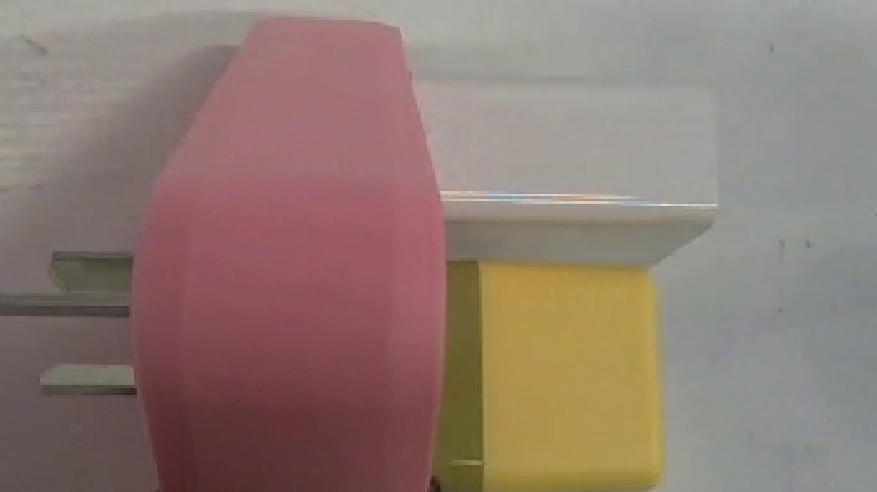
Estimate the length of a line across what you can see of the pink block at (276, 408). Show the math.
Physical size ≈ 3.1 cm
Endpoints: (145, 408), (438, 408)
Size in pixels = 438 − 145 = 293 px
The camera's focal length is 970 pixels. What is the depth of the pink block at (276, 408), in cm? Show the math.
Distance = focal length × physical size ÷ size in pixels = 970 × 3.1 ÷ 293 = 10.3 cm
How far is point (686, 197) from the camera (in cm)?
17.3
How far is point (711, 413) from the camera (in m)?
0.29
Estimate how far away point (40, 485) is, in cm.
18.7
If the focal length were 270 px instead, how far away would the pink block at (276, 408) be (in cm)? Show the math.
Distance = focal length × physical size ÷ size in pixels = 270 × 3.1 ÷ 293 = 2.9 cm
